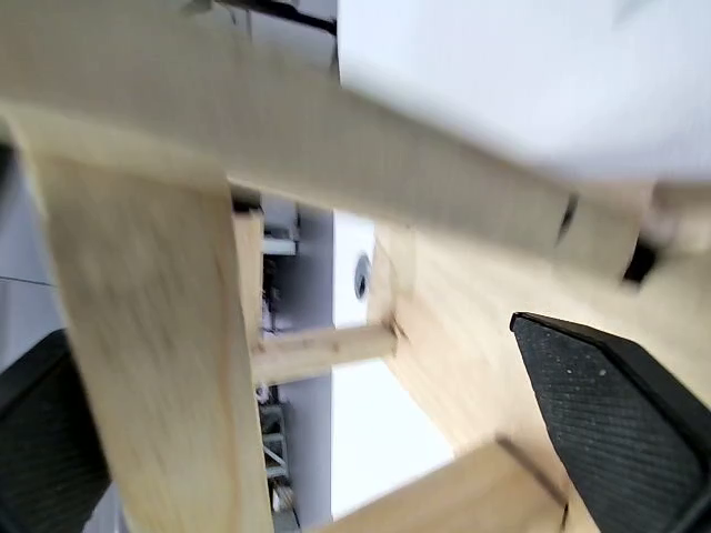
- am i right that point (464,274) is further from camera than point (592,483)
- yes
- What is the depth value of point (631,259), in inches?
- 4.3 inches
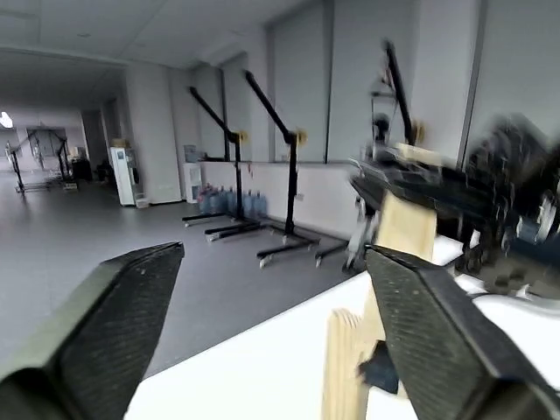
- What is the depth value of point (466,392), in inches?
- 2.1 inches
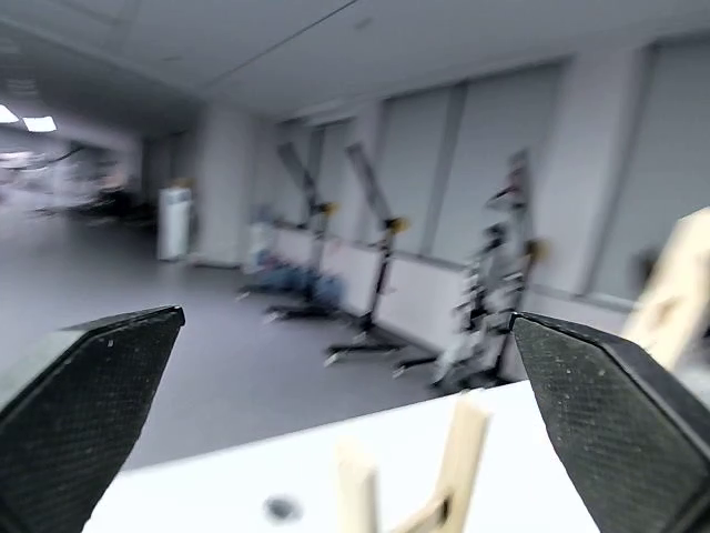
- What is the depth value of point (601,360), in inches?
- 2.5 inches
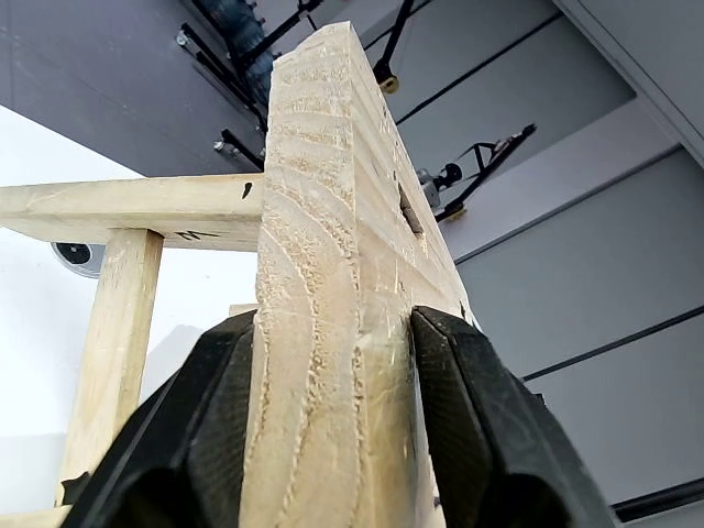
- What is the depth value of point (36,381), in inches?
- 8.7 inches
